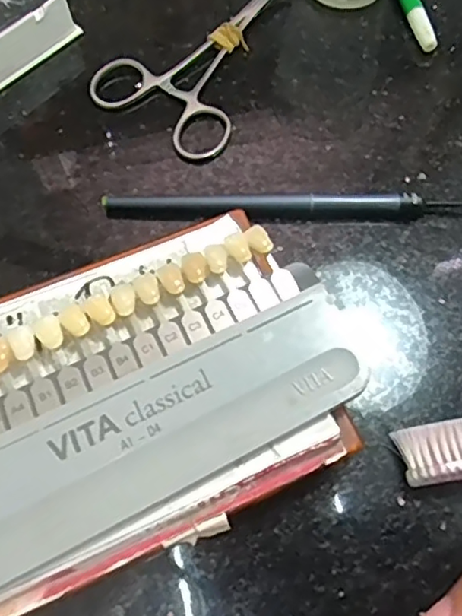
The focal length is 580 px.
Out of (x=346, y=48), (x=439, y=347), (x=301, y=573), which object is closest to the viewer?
(x=301, y=573)

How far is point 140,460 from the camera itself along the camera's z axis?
0.178m

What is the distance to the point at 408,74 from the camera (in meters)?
0.266

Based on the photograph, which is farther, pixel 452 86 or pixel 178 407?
pixel 452 86

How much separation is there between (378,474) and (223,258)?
0.293ft

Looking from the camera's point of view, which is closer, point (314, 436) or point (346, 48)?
point (314, 436)

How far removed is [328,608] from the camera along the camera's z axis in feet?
0.618

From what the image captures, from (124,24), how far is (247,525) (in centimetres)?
23.3

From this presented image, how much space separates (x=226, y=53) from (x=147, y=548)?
20.8cm

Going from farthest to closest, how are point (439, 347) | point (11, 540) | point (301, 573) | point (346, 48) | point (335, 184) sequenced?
point (346, 48) > point (335, 184) > point (439, 347) > point (301, 573) > point (11, 540)

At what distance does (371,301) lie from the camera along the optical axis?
0.733 ft

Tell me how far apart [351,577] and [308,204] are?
0.430ft

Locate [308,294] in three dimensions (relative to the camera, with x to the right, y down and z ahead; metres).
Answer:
(0.026, -0.005, 0.196)

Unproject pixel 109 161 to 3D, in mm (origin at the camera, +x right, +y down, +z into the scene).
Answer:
(-52, -63, 247)

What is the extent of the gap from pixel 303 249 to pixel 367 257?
26 mm

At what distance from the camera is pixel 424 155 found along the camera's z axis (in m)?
0.248

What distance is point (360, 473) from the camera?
202mm

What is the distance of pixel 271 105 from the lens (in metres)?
0.258

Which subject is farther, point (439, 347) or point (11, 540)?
point (439, 347)

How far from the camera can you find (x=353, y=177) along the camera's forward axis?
24.5 centimetres

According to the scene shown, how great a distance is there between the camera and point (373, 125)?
0.256 meters

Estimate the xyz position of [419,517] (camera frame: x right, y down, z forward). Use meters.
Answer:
(0.061, 0.067, 0.197)

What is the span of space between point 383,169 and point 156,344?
0.127 metres
